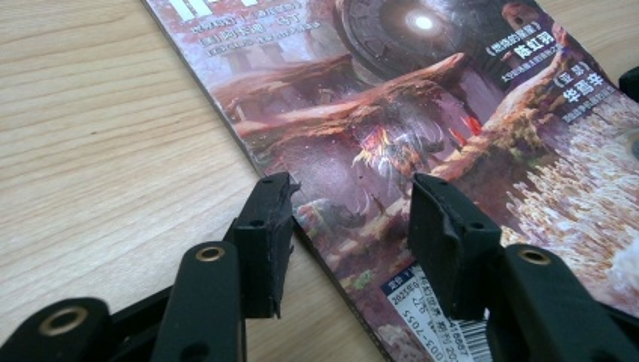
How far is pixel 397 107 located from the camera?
0.131 metres

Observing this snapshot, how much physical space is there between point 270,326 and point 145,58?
4.89 inches

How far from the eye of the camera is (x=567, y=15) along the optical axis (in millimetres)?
223

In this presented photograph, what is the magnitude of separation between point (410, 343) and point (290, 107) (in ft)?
0.278

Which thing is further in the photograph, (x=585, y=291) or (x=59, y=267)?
(x=59, y=267)

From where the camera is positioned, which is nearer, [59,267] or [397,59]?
[59,267]

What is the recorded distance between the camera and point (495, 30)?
0.172m

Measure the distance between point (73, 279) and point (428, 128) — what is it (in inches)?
5.01

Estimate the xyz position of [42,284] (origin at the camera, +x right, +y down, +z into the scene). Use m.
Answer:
(-0.076, 0.028, 0.089)

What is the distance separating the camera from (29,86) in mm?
125

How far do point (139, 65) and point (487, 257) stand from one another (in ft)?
0.488

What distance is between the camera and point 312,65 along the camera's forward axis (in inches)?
5.51

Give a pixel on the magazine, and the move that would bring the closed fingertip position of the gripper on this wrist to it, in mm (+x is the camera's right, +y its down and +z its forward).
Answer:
(421, 97), offset (33, -43, 25)

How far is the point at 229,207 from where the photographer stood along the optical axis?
0.110 meters

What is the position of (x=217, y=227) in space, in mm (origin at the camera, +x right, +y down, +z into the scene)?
(-33, 15, 106)

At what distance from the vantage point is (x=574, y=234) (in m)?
0.104

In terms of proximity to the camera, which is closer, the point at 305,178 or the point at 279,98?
the point at 305,178

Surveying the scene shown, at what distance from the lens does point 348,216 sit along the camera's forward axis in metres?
0.097
